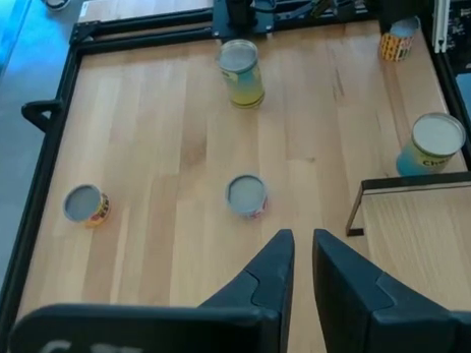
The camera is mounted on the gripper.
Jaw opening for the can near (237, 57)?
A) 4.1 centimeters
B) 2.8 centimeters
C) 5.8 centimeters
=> C
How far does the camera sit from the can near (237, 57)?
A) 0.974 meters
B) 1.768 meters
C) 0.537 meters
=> C
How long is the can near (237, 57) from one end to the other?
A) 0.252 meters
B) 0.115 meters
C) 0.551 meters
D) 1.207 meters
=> B
